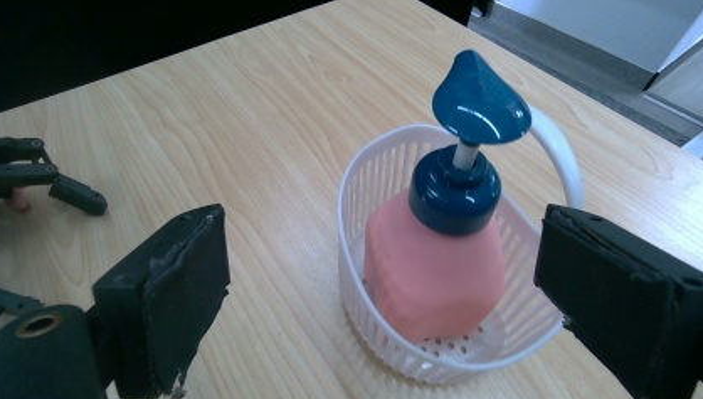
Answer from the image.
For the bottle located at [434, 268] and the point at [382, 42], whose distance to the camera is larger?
the point at [382, 42]

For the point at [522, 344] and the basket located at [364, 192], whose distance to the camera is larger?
the basket located at [364, 192]

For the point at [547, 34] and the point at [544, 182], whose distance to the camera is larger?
the point at [547, 34]

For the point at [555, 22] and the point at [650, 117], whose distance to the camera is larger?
the point at [555, 22]

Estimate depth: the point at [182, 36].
around 117.8 cm

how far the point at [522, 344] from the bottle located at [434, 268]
around 6.2 cm

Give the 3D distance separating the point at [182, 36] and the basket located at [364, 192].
around 121.5 cm

